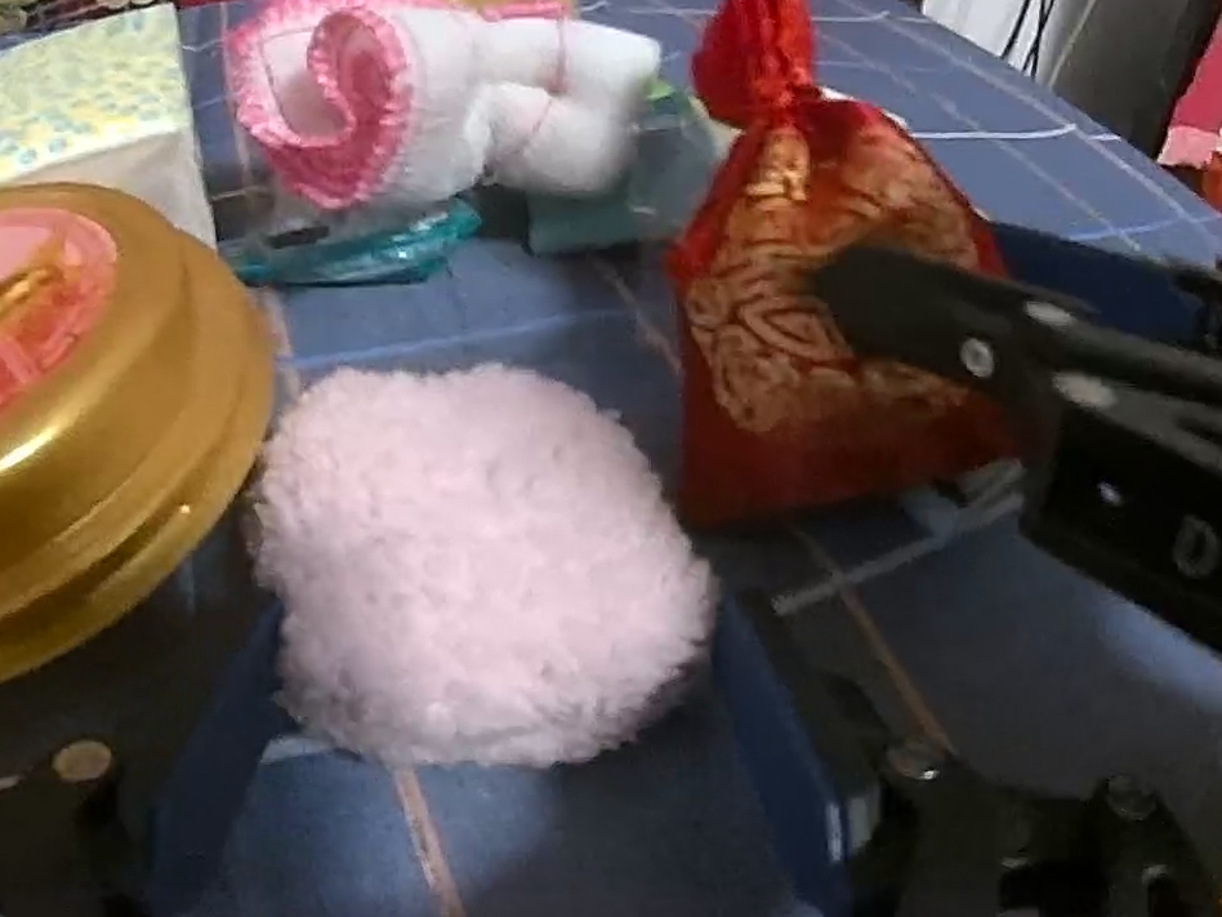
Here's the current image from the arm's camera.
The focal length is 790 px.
Let's figure out how wide the fluffy pink puff is. Give it in centimetres. Leave out the unit. 6.7
What's the length of the vector from the round gold tin near x=18, y=406 to the yellow tissue pack near x=83, y=103, in centimetres? Leave out the unit. 11.7
which of the fluffy pink puff and the yellow tissue pack does the camera see from farther away yellow tissue pack
